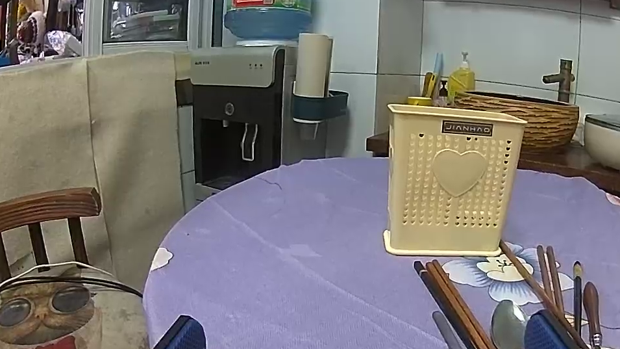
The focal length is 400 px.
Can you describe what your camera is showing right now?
I see a round table with a purple floral cloth, holding an empty-looking cream perforated holder and some chopsticks and other utensils, with a water dispenser, a chair and a basin in the background.
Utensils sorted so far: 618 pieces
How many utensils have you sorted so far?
618 pieces
Could you tell me the width of the cream perforated utensil holder at (454, 180)? Roughly is fine.
13 centimetres.
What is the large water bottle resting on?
The water dispenser
